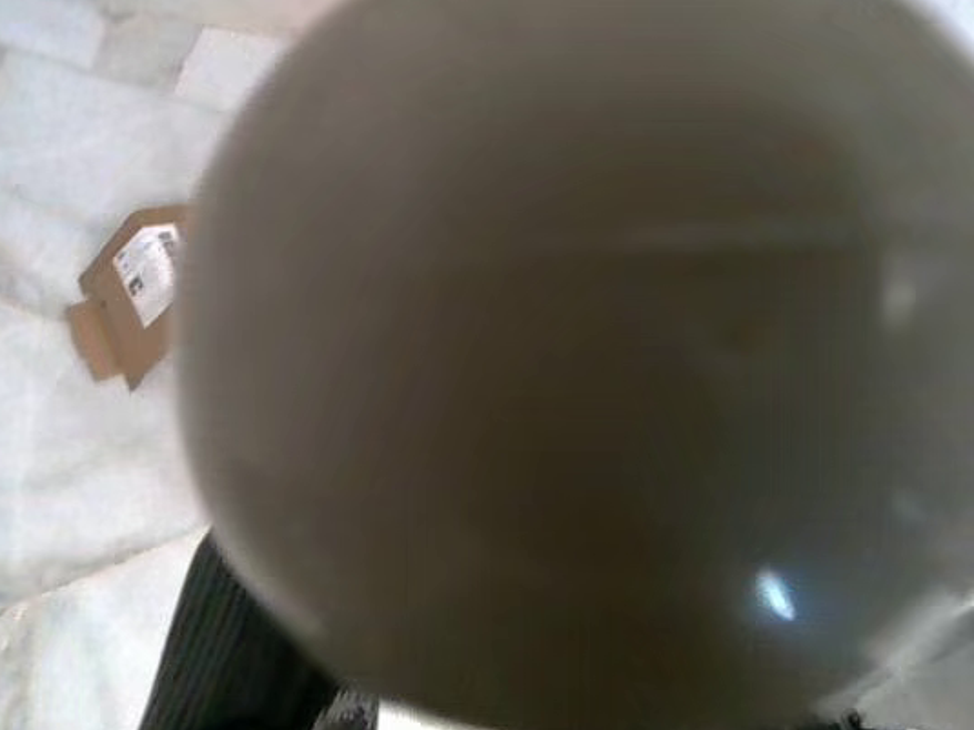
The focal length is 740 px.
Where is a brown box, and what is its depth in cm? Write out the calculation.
Pixel: (119, 324)
Endpoints: (110, 378), (133, 214)
Apparent span = √((133 - 110)² + (378 - 214)²) = 166 px
Real span ≈ 17.6 cm
Depth = focal length · real span / apparent span = 740 · 17.6 / 166 = 78.5 cm
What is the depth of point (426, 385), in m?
0.07
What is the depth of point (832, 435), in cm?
6.5
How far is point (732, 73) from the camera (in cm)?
8.3
